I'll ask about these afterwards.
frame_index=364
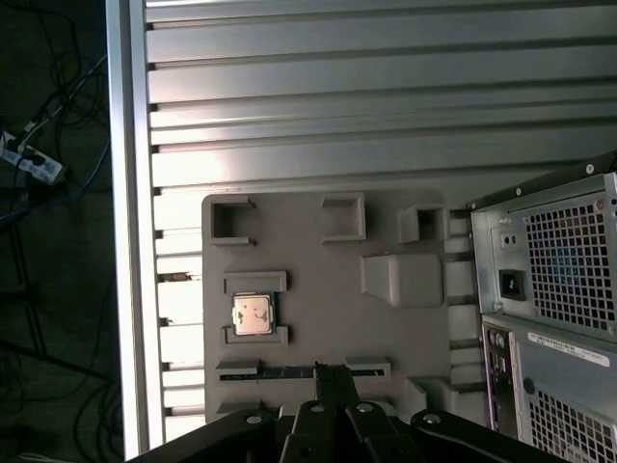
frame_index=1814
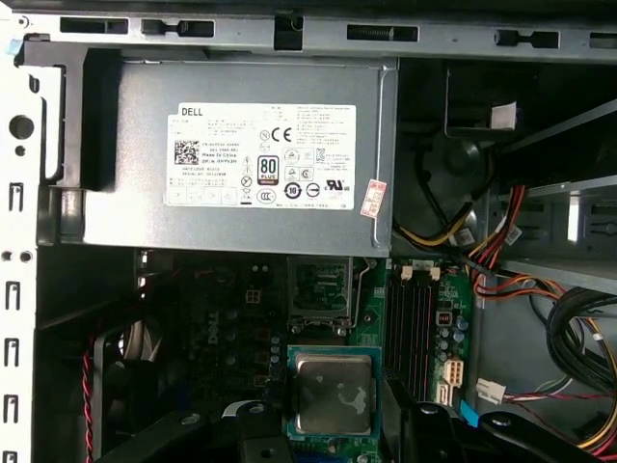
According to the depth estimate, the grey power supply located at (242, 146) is 16 cm from the camera.
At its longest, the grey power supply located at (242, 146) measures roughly 11 cm.
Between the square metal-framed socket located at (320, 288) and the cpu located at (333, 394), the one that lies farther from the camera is the square metal-framed socket.
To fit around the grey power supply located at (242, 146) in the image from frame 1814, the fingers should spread 8 cm.
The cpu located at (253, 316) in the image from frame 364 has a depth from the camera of 32 cm.
